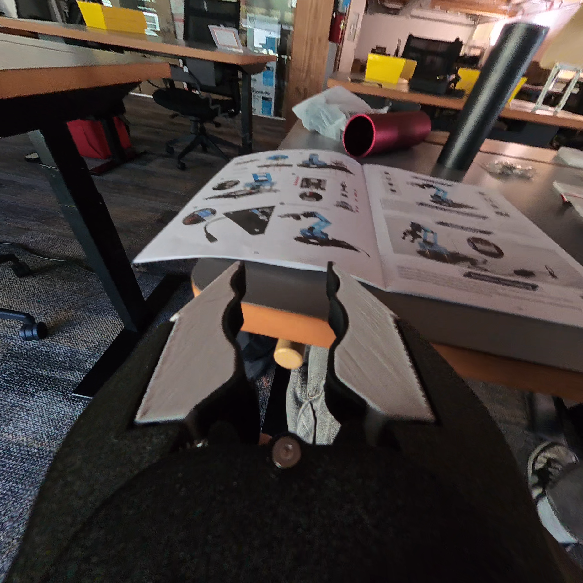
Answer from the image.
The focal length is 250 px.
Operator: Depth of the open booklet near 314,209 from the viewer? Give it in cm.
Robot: 25.0 centimetres.
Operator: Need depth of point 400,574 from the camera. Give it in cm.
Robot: 3.8 centimetres.
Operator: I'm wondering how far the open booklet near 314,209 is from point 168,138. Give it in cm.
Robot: 289.6 centimetres.
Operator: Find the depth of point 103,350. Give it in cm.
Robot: 87.6 centimetres.
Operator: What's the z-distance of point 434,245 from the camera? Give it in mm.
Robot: 245 millimetres.
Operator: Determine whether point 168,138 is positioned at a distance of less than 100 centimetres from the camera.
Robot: No.
